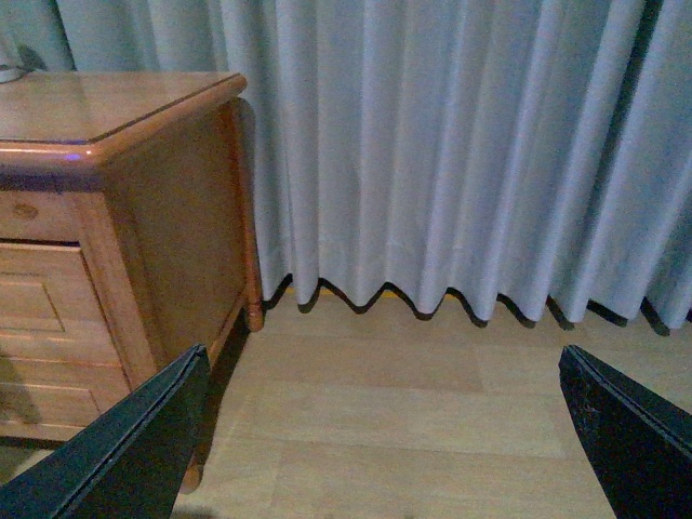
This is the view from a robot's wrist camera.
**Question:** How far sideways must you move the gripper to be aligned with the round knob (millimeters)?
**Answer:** left by 300

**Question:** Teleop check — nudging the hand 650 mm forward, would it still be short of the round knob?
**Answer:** no

